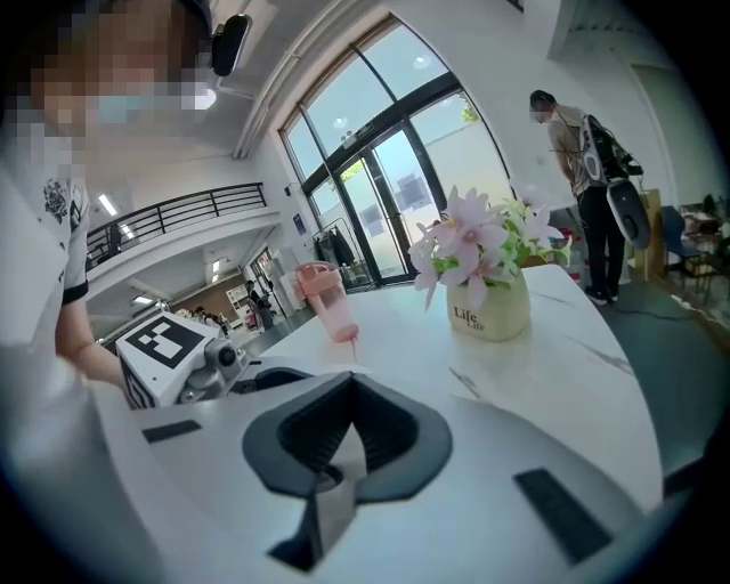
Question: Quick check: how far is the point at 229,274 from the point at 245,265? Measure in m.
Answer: 0.66

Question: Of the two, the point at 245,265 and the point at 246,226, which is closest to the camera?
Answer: point at 246,226

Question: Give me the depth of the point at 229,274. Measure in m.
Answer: 5.34

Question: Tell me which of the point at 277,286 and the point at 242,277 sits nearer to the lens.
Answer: point at 277,286

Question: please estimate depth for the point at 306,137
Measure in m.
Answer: 2.68

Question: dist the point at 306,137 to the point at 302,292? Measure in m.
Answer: 3.95

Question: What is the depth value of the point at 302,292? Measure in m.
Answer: 0.32

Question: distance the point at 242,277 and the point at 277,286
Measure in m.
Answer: 2.44

